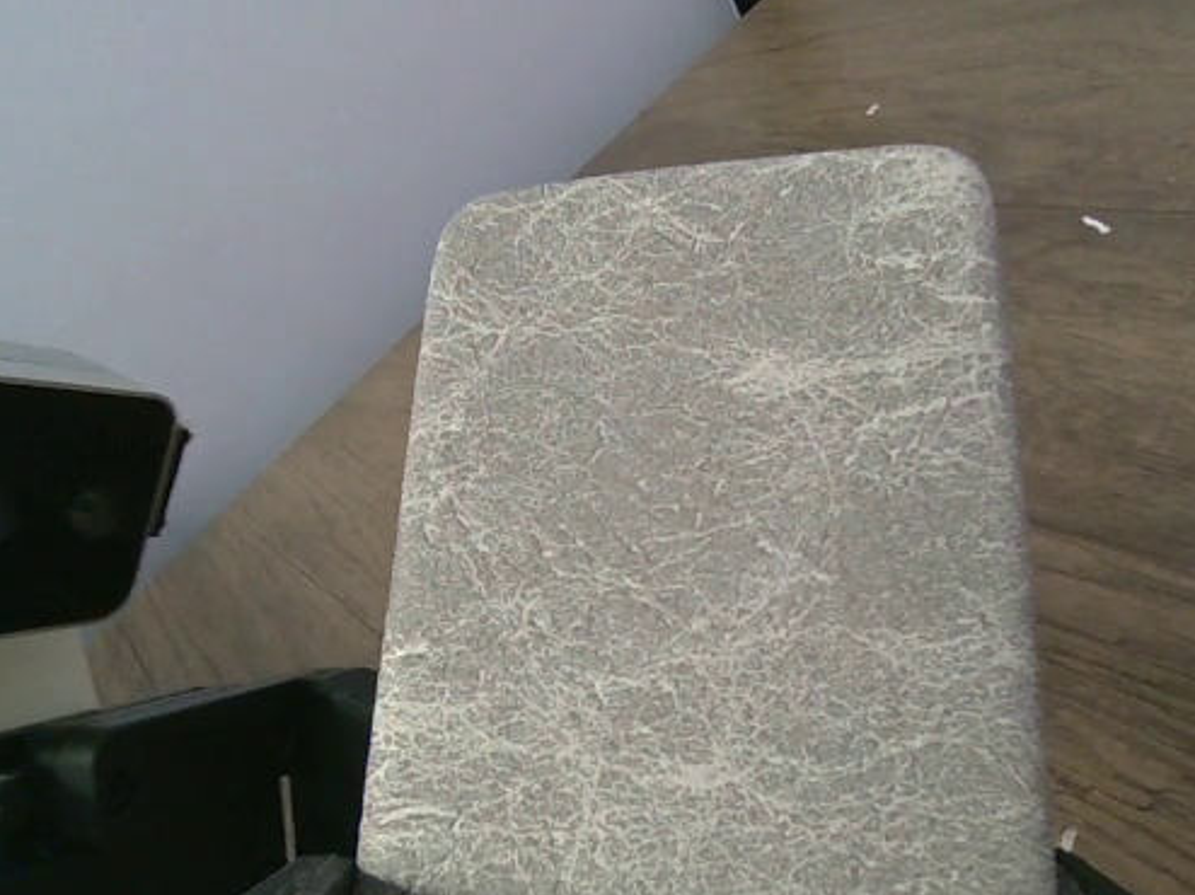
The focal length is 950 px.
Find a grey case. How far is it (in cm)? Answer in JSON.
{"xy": [707, 872], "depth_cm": 8.4}
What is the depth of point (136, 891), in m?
0.167
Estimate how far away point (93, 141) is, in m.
0.512
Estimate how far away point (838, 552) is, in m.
0.091
